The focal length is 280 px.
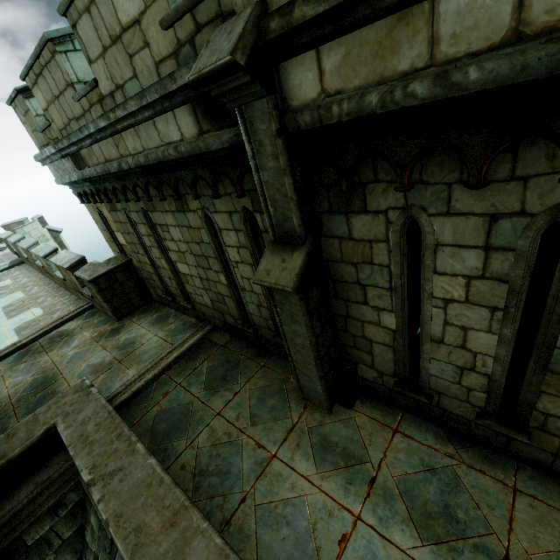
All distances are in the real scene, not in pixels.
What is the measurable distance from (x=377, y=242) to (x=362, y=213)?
0.35 metres

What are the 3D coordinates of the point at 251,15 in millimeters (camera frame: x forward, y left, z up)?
(2129, 216, 2012)

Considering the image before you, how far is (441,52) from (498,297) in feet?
6.47

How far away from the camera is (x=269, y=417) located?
180 inches

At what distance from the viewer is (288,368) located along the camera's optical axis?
535 centimetres

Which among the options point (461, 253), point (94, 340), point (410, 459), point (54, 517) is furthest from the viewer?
point (94, 340)

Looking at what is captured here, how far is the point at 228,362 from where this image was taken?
5.88 metres

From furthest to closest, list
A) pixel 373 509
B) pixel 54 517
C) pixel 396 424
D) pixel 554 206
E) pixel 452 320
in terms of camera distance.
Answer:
pixel 54 517 → pixel 396 424 → pixel 373 509 → pixel 452 320 → pixel 554 206

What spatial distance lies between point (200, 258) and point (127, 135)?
233 cm

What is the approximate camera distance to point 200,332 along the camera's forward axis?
22.2 feet

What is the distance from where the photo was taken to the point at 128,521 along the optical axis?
3154 millimetres

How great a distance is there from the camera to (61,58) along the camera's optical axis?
4.45 metres

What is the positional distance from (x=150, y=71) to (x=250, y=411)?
5.04m

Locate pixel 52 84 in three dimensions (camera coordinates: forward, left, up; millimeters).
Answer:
(5031, 4096, 3514)

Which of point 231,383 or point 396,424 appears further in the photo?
point 231,383

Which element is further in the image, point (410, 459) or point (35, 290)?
point (35, 290)

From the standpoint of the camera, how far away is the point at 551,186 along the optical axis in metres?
1.90

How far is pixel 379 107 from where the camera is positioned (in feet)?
6.72

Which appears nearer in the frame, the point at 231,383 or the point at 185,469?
the point at 185,469

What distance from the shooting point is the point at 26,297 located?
12758 millimetres

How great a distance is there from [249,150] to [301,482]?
411 centimetres

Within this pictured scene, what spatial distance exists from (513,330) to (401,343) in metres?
1.14

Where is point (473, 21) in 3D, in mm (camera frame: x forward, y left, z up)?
(1565, -1084, 1446)
